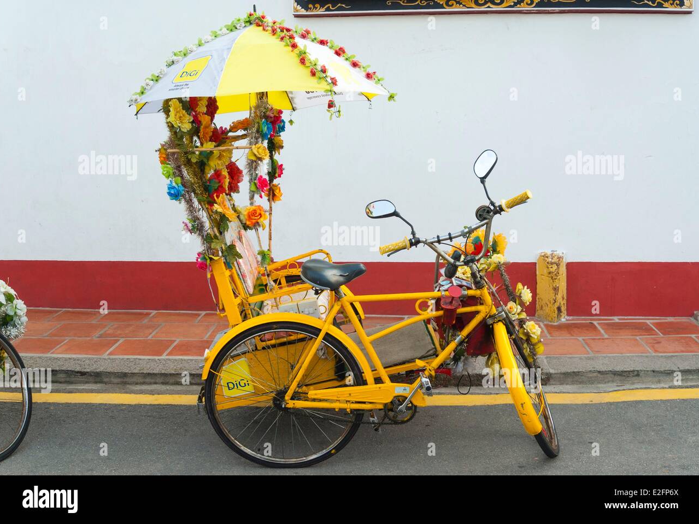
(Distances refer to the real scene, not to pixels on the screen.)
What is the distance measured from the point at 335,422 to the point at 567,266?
294cm

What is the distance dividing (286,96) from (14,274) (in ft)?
10.5

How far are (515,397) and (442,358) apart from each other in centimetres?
42

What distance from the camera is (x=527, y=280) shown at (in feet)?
19.5

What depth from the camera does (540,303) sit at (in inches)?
232

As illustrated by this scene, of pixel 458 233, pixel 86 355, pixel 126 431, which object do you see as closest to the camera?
pixel 458 233

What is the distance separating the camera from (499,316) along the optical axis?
3607 mm

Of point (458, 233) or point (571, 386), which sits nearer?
point (458, 233)

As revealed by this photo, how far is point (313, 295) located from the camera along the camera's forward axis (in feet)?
14.7

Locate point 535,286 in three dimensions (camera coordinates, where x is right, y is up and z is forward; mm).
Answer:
(1557, -206, 5955)

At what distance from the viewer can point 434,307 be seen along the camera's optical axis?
3.77m

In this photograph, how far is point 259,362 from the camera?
3749 millimetres

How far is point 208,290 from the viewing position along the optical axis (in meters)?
6.15

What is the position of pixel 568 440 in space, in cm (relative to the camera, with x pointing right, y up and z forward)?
(122, -99, 395)

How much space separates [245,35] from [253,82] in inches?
19.3

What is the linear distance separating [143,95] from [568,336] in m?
3.60

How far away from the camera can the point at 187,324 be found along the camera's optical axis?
232 inches

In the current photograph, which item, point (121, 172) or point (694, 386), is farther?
point (121, 172)

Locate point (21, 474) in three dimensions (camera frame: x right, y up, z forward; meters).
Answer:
(-1.69, -1.09, 3.66)

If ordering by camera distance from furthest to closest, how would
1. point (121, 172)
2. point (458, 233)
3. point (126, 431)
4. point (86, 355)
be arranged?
1. point (121, 172)
2. point (86, 355)
3. point (126, 431)
4. point (458, 233)

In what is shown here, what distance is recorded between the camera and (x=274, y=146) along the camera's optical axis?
450 cm

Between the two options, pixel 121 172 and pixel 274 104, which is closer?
pixel 274 104

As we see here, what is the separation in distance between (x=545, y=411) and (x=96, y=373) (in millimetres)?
2968
